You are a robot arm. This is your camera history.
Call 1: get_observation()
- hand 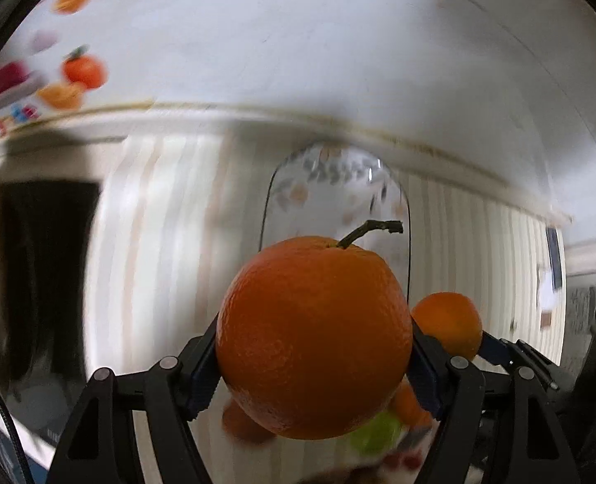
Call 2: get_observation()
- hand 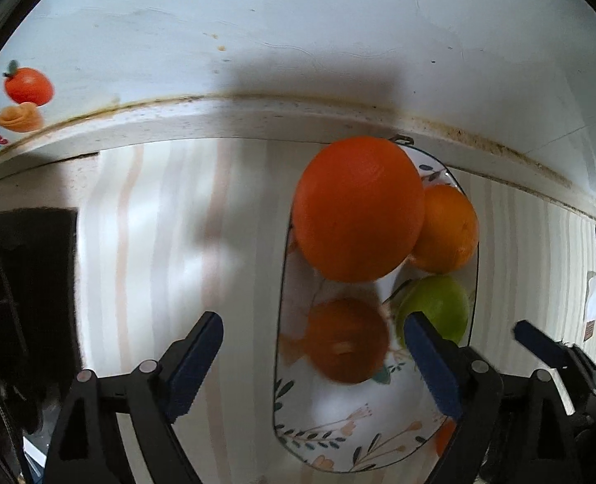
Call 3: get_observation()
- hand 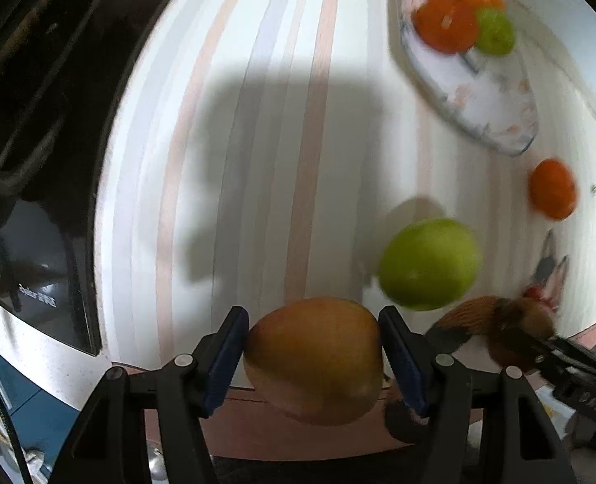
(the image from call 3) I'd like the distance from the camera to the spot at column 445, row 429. 4 cm
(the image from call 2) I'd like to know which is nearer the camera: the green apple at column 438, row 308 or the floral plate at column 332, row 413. the green apple
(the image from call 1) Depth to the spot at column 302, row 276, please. 8 cm
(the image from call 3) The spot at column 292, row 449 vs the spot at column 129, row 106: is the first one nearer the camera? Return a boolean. false
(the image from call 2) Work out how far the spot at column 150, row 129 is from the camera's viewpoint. 16 cm
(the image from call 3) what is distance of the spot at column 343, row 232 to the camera 16 cm
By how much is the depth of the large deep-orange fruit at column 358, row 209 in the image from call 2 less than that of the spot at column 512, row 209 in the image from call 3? 6 cm
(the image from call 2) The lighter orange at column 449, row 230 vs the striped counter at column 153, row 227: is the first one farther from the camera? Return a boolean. false
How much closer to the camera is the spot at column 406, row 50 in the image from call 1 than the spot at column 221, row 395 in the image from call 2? 3 cm
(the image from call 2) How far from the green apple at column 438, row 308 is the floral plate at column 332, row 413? 12 cm
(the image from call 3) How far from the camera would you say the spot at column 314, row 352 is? 9 cm
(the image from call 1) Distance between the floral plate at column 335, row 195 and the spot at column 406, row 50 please 17 cm
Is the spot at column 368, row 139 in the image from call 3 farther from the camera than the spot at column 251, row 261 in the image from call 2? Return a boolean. false
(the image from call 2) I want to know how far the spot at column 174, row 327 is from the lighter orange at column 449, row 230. 21 cm
